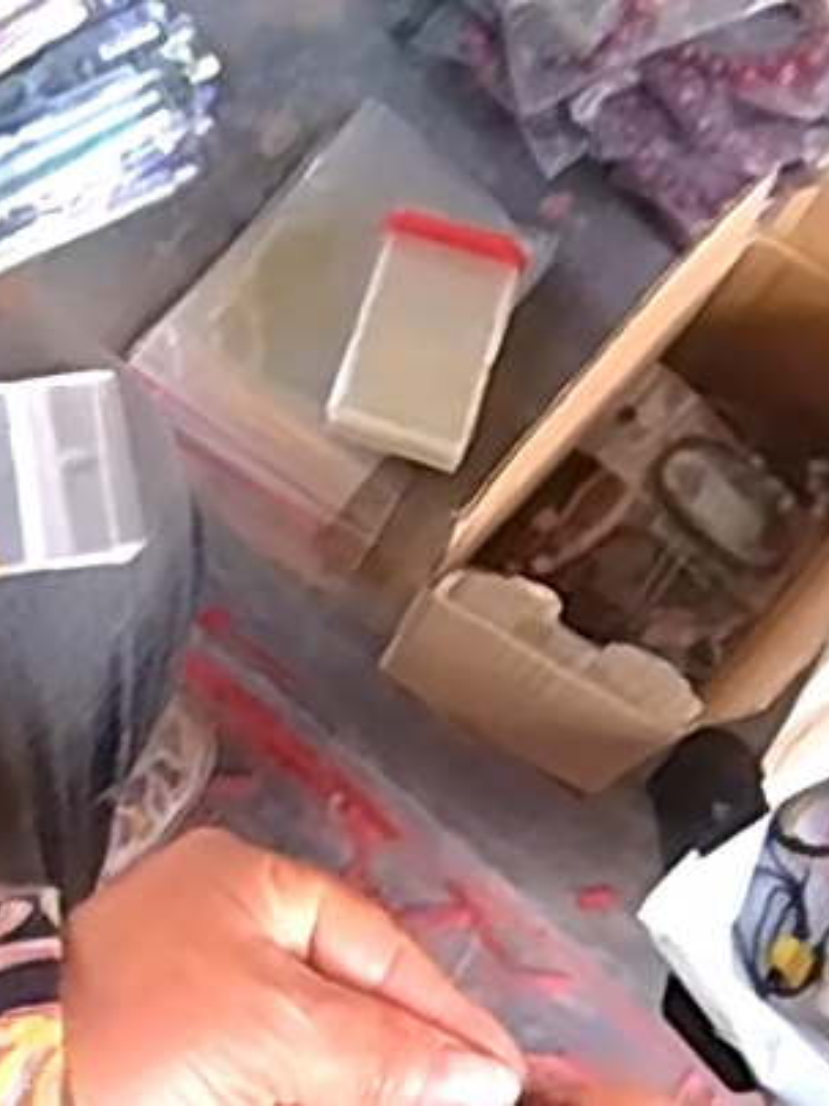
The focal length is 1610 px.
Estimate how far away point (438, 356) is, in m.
0.735
